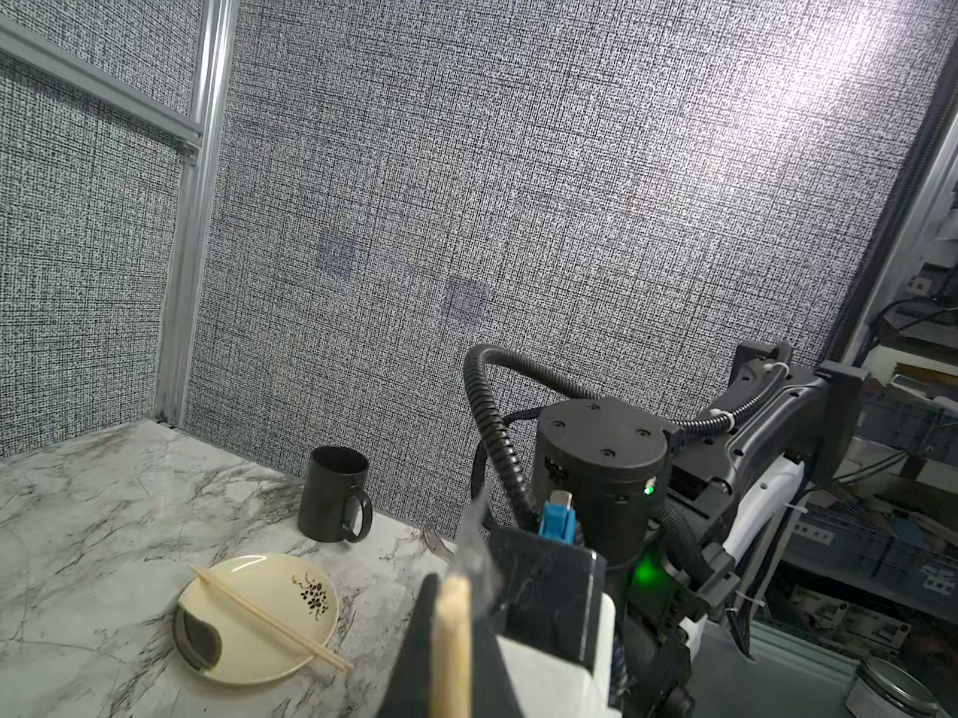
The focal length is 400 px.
Give me the width of the black mug, please. A rough figure will do. Answer: 85 millimetres
what is distance between the black mug at (x=333, y=499) and the cream plate at (x=233, y=649)
A rough figure will do. Answer: 188 millimetres
